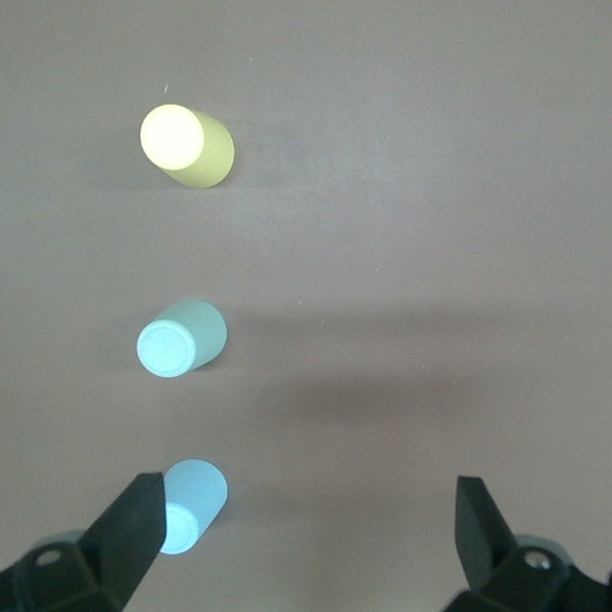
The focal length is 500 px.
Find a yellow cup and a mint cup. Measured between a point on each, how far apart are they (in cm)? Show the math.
Yellow cup: pixel (185, 140), depth ≈ 43.1 cm
Mint cup: pixel (185, 337), depth ≈ 46.0 cm
Difference across the image ≈ 17.4 cm
Depth difference = 46.0 - 43.1 = 2.9 cm
Total distance = √(difference across the image² + depth difference²) = √(17.4² + 2.9²) = 17.6 cm
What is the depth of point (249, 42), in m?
0.500
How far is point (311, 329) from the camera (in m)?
0.547
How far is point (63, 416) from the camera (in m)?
0.561
